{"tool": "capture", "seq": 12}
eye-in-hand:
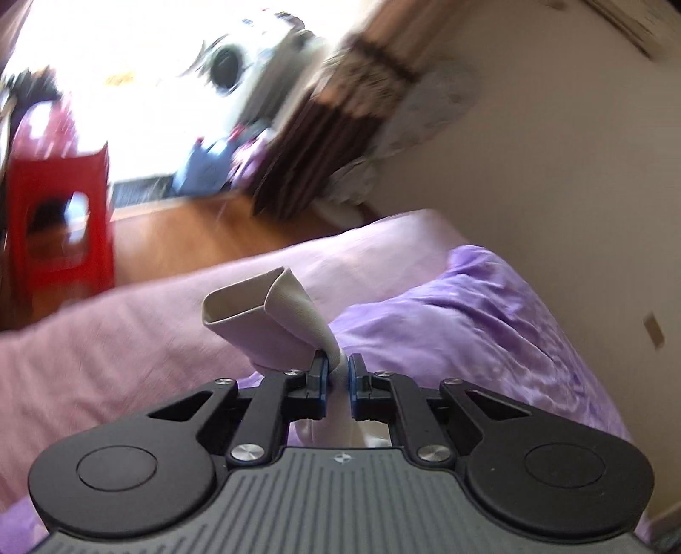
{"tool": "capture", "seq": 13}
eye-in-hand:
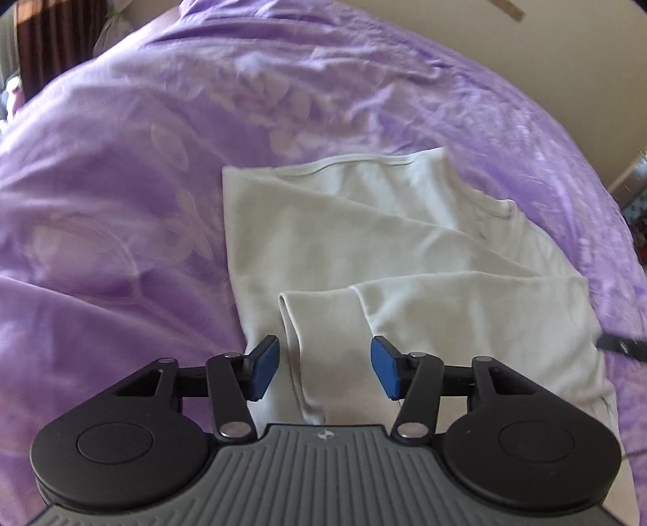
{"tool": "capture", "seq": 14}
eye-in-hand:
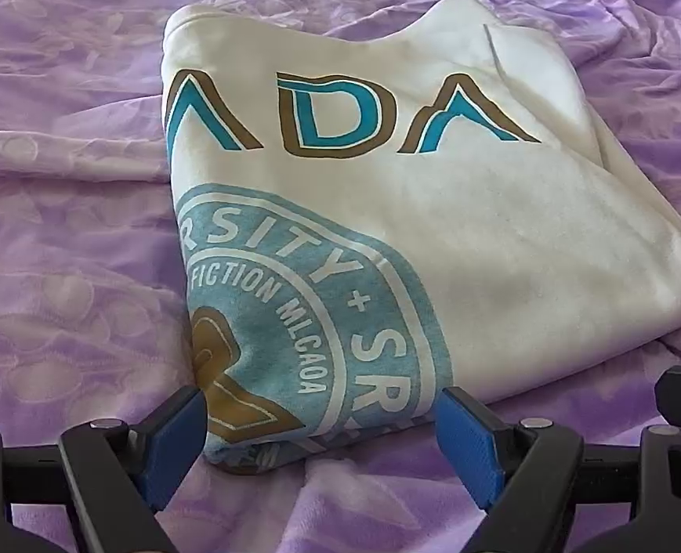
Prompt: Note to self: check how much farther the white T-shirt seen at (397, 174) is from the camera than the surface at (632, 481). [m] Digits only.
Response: 0.19

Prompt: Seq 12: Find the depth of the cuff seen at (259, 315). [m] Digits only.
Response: 0.12

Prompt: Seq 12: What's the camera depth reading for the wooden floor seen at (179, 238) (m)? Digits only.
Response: 1.07

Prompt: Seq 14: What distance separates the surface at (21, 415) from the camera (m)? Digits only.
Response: 0.18

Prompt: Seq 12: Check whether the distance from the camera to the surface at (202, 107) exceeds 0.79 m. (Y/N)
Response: Y

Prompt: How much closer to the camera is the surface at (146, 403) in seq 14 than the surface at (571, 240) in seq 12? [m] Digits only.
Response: 1.25

